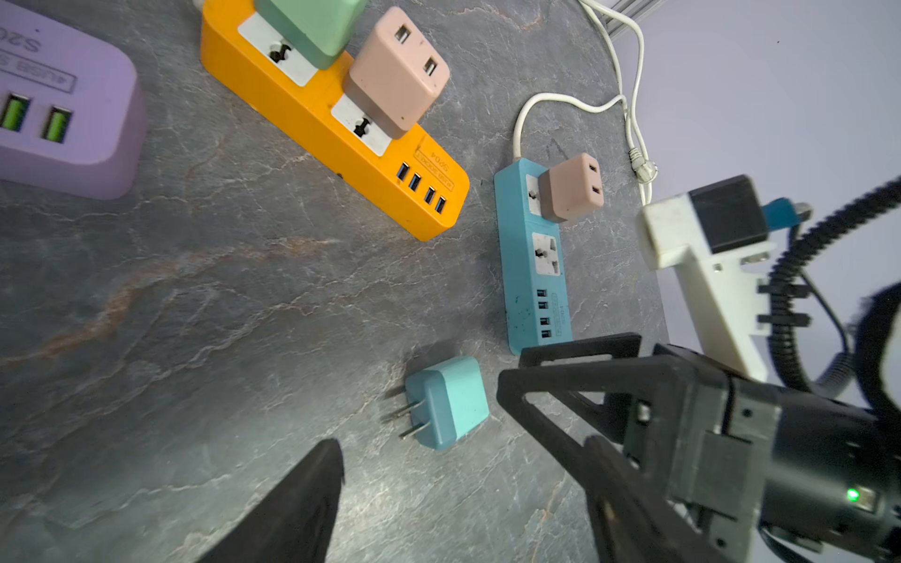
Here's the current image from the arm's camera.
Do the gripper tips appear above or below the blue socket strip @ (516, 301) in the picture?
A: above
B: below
B
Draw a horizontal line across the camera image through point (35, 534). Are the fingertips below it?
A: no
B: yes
A
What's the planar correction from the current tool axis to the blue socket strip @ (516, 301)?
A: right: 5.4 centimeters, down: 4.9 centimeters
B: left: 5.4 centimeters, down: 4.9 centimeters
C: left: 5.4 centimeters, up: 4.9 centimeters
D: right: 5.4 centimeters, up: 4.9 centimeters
A
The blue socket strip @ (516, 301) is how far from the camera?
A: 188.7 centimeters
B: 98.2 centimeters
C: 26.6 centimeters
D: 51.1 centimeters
C
